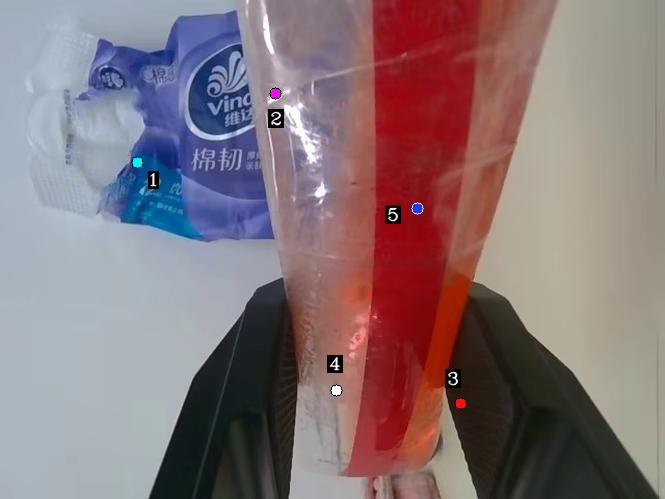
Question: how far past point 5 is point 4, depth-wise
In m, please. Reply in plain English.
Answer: The extra depth of point 4 over point 5 is 0.022 m.

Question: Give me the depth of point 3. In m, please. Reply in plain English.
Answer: The camera sees point 3 at a depth of 0.080 m.

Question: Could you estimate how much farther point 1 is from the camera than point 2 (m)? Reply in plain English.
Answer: Point 1 sits deeper in the scene than point 2, by 0.406 m.

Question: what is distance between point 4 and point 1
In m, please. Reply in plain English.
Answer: A string stretched from point 4 to point 1 would measure 0.467 m.

